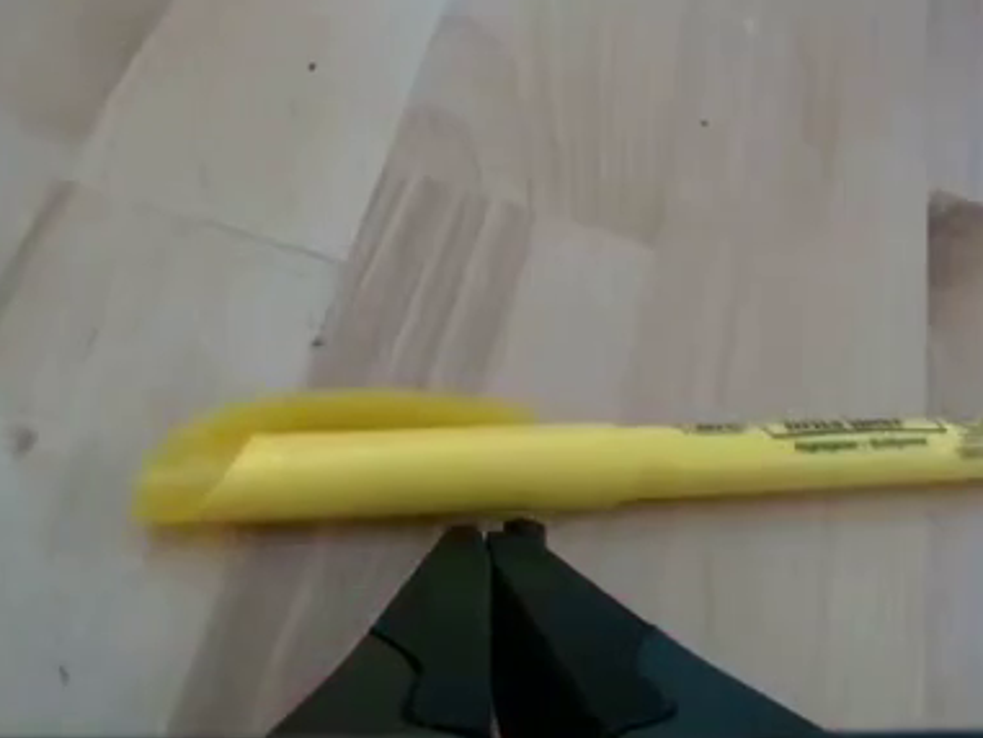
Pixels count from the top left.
The horizontal offset in the image from the tool tip to the yellow highlighter @ [597, 463] is 16 millimeters right.
The scene depth at the yellow highlighter @ [597, 463] is 107 millimeters.
